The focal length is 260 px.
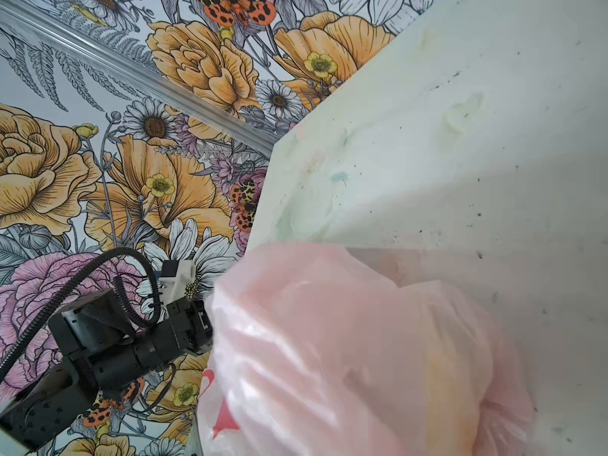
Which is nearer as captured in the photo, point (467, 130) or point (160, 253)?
point (467, 130)

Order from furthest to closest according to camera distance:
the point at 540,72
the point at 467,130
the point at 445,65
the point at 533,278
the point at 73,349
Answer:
the point at 73,349, the point at 445,65, the point at 467,130, the point at 540,72, the point at 533,278

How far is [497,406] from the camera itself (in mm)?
149

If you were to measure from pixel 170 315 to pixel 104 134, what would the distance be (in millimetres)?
527

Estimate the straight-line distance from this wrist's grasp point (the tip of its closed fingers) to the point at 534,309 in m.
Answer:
0.151

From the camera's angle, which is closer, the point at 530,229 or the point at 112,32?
the point at 530,229

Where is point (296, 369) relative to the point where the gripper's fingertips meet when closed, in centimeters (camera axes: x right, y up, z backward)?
(-0.6, -1.7, -4.5)

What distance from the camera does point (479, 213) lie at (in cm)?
19.6

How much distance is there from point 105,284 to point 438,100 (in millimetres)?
768

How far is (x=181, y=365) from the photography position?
27.60 inches

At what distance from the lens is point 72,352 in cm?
32.6

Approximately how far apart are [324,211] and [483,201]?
0.238 m

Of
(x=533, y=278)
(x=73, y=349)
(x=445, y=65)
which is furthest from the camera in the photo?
(x=73, y=349)

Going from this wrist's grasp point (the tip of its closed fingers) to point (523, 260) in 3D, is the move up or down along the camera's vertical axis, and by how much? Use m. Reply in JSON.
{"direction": "up", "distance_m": 0.035}

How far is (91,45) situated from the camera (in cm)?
63.2

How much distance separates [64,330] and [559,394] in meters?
0.474

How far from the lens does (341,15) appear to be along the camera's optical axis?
1.329ft

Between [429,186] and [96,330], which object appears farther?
[96,330]

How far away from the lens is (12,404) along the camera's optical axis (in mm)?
312

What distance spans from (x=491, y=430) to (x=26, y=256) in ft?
2.774

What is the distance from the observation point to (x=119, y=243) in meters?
0.657

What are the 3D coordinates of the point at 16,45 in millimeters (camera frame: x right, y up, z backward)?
(-615, 368, -595)

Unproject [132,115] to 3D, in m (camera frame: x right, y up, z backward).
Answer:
(-0.437, 0.266, -0.684)

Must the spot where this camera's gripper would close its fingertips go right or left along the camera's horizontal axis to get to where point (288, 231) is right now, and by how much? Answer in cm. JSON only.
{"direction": "left", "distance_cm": 3.3}

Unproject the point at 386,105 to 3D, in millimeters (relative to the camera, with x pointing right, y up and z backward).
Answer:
(112, 153, -348)

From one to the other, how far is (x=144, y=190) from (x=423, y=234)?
0.701 meters

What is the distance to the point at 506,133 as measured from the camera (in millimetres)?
198
